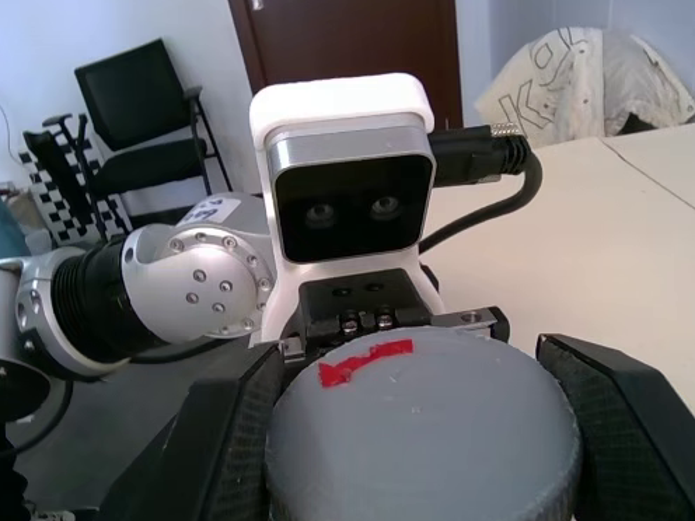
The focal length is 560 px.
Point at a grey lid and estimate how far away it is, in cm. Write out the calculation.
Pixel: (423, 475)
Edges: (268, 462), (579, 462)
Apparent size = 579 − 268 = 311 px
Actual size ≈ 4.3 cm
Depth = focal length × actual size / apparent size = 560 × 4.3 / 311 = 7.7 cm
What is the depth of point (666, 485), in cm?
6.2
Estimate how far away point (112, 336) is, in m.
0.255
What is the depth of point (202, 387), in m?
0.077
